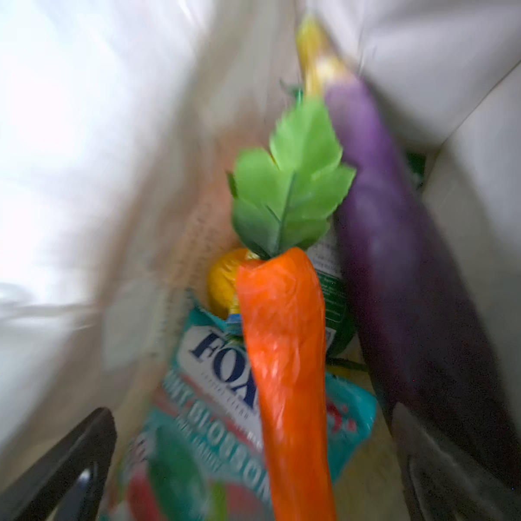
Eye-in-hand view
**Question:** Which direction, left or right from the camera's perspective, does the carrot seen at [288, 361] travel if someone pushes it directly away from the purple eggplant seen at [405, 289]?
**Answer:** Left.

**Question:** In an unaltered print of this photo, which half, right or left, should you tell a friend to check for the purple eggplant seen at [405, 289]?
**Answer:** Right.

